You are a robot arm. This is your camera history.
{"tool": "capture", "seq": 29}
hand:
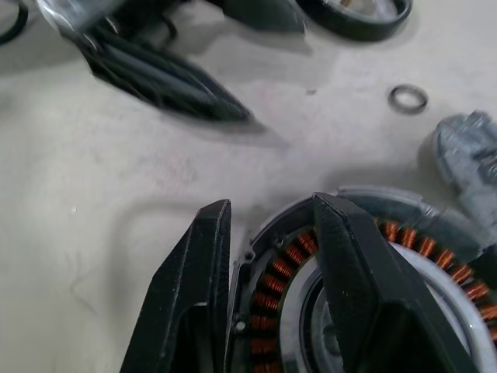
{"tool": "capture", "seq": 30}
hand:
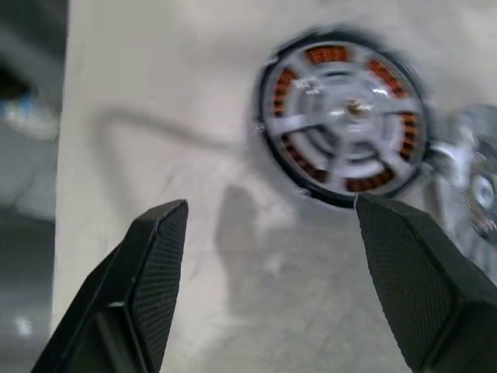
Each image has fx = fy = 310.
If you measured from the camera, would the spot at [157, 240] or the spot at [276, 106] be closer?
the spot at [157, 240]
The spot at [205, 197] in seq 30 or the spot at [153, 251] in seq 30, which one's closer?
the spot at [153, 251] in seq 30
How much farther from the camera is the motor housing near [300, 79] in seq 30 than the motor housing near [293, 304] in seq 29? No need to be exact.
63 millimetres
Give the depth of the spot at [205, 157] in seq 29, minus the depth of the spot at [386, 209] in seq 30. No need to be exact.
66 millimetres
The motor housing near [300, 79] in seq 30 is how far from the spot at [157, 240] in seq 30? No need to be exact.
120 millimetres
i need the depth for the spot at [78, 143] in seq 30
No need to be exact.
147 millimetres
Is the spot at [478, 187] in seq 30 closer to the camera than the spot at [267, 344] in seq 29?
no
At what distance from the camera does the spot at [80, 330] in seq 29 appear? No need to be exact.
109 millimetres
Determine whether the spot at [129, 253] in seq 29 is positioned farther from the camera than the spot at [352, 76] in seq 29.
no
